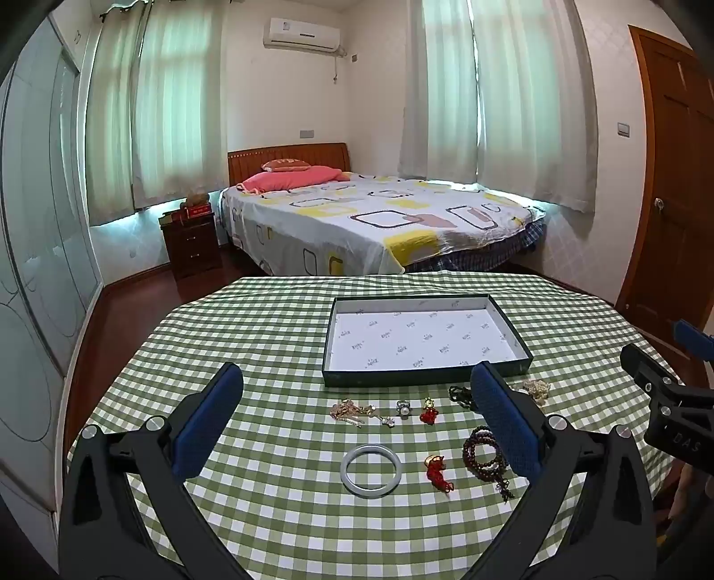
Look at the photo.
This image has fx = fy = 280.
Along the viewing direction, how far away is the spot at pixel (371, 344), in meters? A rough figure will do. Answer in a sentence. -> In camera coordinates, the spot at pixel (371, 344) has a depth of 0.47 m.
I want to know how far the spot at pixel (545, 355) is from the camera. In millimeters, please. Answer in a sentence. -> In this image, the depth of the spot at pixel (545, 355) is roughly 406 mm.
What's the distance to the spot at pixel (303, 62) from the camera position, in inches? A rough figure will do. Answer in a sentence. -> The spot at pixel (303, 62) lies at roughly 85 in from the camera.
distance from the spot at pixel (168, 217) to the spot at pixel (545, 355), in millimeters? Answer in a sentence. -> The segment joining the spot at pixel (168, 217) and the spot at pixel (545, 355) has a length of 2327 mm.
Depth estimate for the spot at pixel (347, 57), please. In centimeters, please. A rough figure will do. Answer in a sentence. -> The camera sees the spot at pixel (347, 57) at a depth of 234 cm.
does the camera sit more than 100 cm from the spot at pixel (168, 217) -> yes
